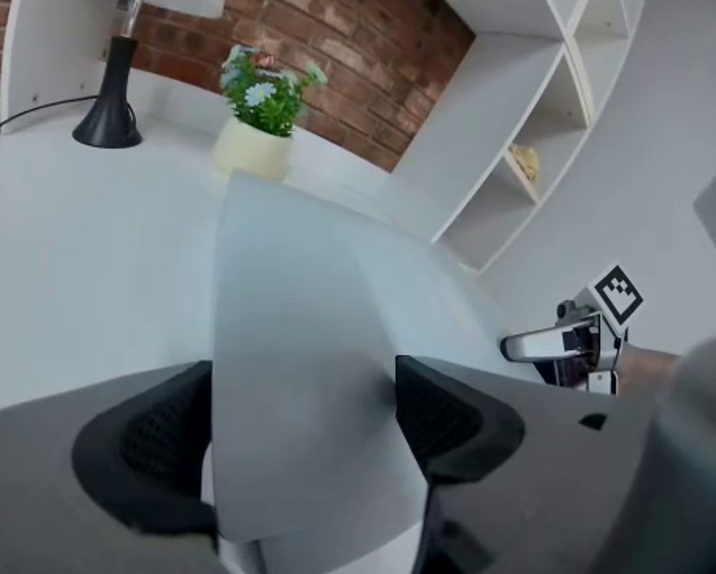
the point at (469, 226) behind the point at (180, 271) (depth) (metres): 0.533
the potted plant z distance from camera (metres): 0.241
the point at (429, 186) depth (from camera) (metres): 0.478
